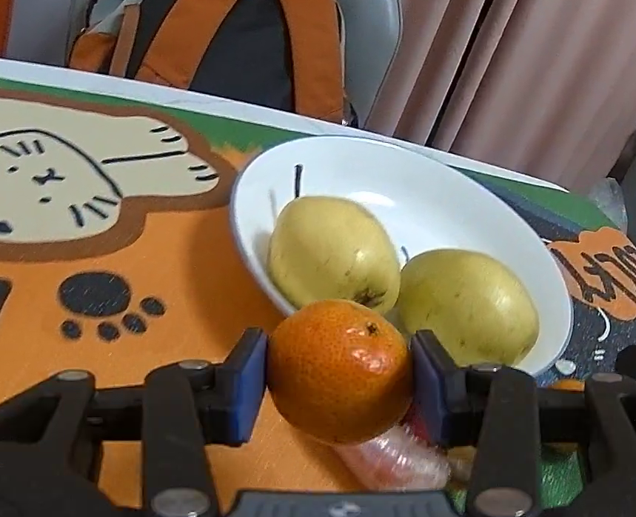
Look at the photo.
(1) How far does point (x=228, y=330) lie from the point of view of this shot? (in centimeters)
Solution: 26.6 centimeters
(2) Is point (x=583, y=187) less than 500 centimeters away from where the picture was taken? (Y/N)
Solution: Y
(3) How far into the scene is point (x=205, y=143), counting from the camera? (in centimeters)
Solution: 38.4 centimeters
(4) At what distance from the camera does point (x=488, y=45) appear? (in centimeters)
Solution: 147.7 centimeters
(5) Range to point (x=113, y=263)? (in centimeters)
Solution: 27.3 centimeters
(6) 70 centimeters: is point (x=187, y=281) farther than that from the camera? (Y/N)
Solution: N
